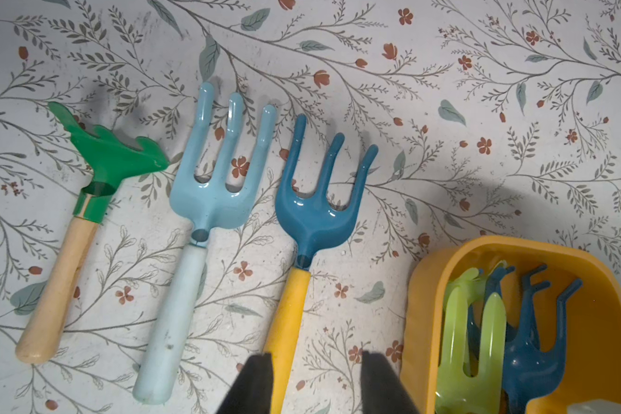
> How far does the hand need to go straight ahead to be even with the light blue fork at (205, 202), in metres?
0.150 metres forward.
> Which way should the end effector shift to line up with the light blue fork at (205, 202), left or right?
The answer is left.
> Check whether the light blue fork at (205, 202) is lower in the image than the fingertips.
No.
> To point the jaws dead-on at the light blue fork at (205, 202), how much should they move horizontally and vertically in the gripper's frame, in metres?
It's 0.082 metres left and 0.028 metres down in the gripper's frame.
